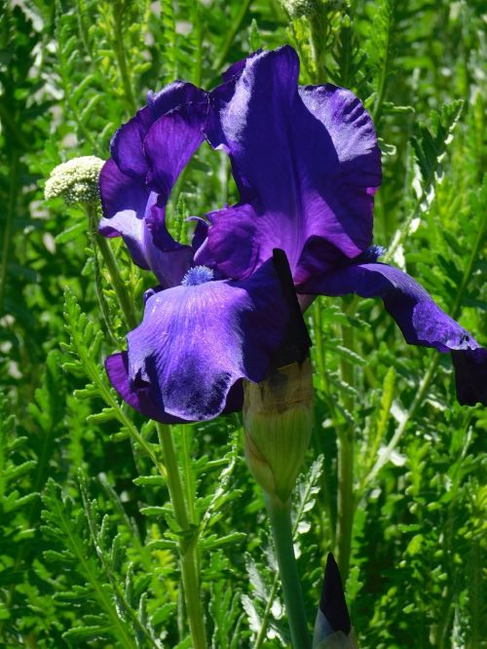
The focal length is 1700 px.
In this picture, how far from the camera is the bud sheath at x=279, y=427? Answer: 0.597 metres.
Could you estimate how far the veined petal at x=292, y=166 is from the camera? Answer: 0.606 metres.
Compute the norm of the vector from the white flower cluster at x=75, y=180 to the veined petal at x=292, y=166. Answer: 0.083 metres.
